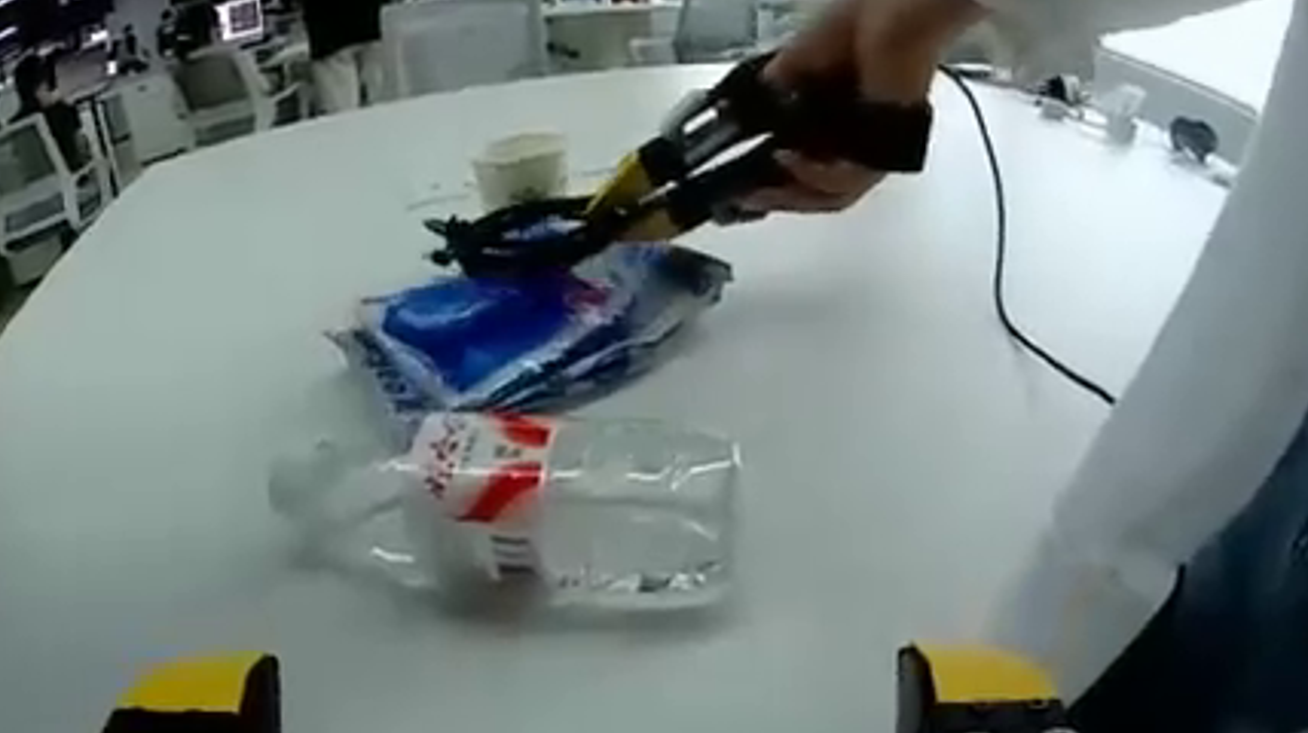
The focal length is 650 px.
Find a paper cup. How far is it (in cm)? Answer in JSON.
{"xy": [524, 160], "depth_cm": 39.5}
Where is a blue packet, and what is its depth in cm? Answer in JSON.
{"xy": [524, 328], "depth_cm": 32.5}
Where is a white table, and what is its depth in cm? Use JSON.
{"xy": [142, 413], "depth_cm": 32.4}
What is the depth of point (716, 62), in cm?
288.0
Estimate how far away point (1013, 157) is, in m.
0.694
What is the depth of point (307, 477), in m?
0.227
